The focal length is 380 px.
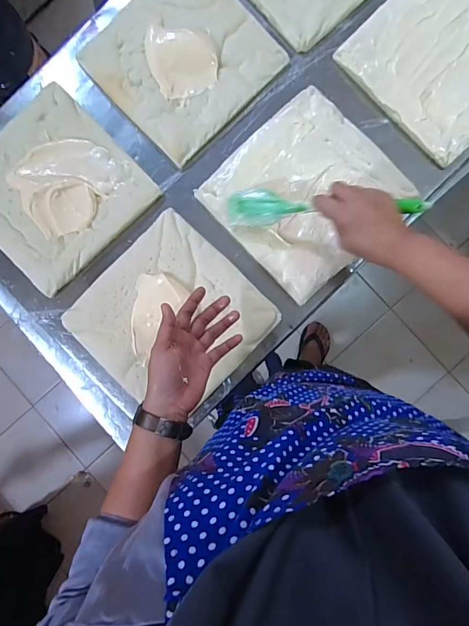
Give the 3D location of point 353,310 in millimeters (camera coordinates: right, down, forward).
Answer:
(438, -11, 1402)

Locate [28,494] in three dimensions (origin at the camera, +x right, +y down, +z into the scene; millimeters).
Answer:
(-778, 685, 1461)

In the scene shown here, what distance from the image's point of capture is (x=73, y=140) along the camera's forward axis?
618 millimetres

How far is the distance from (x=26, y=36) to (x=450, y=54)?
1409 mm

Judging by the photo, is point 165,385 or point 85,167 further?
point 85,167

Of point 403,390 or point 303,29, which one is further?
point 403,390

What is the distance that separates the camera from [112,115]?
0.625 m

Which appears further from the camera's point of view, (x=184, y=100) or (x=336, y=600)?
(x=184, y=100)

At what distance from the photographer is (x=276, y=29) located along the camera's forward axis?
61.7 cm

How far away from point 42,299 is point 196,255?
0.852ft

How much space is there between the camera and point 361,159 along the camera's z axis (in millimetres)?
586

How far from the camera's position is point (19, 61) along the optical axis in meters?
1.326

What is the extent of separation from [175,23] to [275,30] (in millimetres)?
162

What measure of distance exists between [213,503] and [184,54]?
651mm

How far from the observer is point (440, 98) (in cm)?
58.5

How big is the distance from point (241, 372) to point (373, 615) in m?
0.444

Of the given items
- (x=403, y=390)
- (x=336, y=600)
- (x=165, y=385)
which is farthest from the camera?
(x=403, y=390)

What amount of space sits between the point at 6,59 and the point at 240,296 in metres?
1.351

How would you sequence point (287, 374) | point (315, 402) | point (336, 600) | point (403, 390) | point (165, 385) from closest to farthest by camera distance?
1. point (336, 600)
2. point (315, 402)
3. point (165, 385)
4. point (287, 374)
5. point (403, 390)

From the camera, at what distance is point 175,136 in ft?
1.997

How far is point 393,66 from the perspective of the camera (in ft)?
1.925

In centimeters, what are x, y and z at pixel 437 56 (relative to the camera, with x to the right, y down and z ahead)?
(31.7, -40.0, 58.7)

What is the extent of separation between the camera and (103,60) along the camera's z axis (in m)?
0.620
